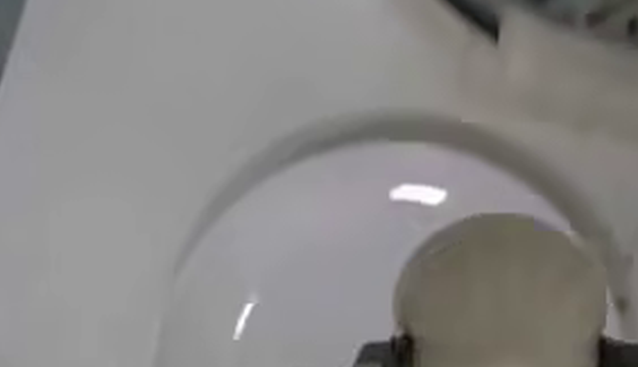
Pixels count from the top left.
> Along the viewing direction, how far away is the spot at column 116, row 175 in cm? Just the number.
53.0
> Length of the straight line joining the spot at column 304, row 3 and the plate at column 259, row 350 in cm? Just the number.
23.7
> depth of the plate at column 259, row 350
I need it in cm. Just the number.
50.9
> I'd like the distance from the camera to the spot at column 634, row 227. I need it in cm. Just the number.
49.5
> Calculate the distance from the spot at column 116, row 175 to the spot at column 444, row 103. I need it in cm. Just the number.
22.5
